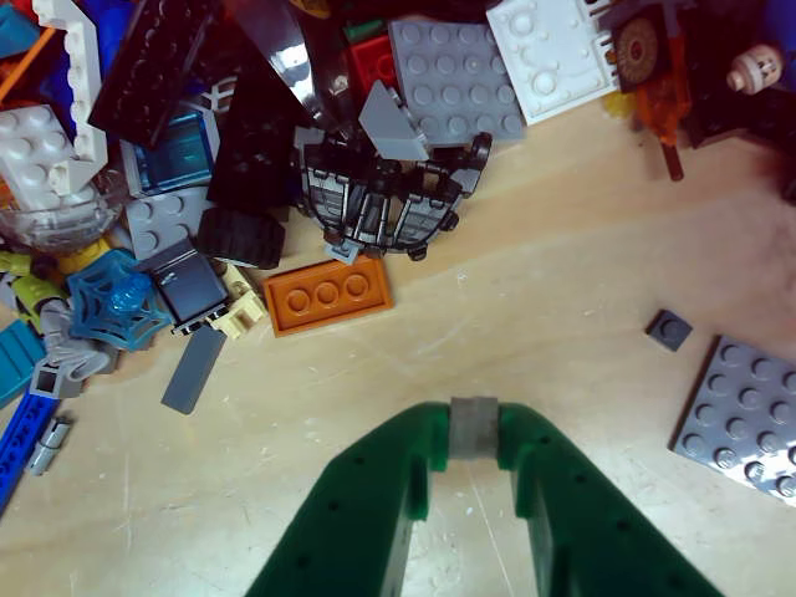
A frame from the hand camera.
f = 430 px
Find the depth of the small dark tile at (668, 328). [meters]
0.139 m
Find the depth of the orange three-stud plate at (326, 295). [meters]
0.145 m
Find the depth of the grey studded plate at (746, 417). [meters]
0.135 m
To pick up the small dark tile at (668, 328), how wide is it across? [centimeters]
1.1 cm
